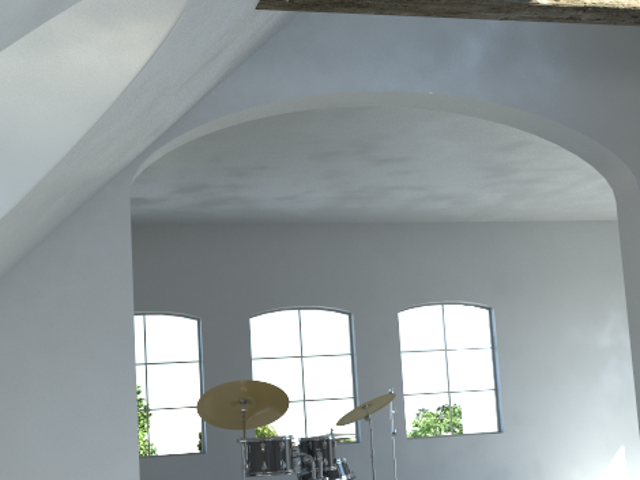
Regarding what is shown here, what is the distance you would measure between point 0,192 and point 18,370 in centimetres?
141

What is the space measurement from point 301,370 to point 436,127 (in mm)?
3692

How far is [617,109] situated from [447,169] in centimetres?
305

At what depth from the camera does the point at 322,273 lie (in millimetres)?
11027

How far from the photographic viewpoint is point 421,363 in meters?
11.2

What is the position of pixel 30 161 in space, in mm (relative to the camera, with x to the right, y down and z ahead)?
(-949, -260, 4050)

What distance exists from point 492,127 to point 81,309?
358cm

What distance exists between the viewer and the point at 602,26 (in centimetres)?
625

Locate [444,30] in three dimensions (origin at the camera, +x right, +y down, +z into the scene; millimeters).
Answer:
(625, -1051, 6029)

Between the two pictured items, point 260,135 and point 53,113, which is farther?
point 260,135

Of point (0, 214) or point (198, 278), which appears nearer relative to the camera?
point (0, 214)

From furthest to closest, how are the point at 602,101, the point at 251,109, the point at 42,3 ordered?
the point at 602,101
the point at 251,109
the point at 42,3

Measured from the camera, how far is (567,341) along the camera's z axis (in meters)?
11.5

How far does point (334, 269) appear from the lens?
11066 millimetres

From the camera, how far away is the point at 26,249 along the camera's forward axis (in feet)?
17.0

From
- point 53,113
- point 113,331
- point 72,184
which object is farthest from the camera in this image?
point 113,331

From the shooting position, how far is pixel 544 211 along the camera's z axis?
11.1 m

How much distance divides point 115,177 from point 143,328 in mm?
5315

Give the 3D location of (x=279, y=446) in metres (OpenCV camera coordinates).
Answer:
(-0.27, 1.42, 8.31)

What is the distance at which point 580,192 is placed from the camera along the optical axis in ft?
34.0

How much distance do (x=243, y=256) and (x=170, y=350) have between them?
3.43 ft

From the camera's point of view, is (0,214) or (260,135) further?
(260,135)

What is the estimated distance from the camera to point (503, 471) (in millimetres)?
11098
